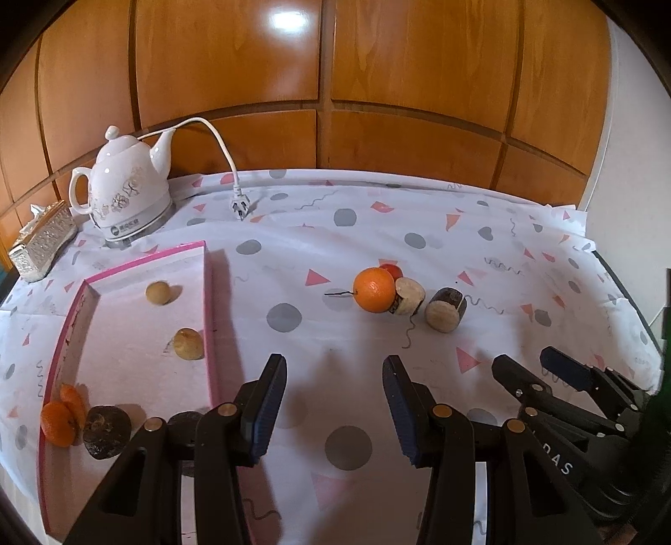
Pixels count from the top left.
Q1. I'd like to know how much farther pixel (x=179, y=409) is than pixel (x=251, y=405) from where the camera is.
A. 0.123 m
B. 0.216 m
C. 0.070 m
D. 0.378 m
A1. C

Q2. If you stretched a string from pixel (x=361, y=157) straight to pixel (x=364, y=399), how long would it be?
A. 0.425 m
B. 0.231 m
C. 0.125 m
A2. A

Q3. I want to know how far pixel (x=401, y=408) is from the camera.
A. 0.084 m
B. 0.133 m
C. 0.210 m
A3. A

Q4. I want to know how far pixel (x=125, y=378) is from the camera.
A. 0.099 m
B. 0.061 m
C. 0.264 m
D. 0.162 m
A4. D

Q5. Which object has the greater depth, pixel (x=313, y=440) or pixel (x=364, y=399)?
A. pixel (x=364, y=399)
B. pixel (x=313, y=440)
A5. A

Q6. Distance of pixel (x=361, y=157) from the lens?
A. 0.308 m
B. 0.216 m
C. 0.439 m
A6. C

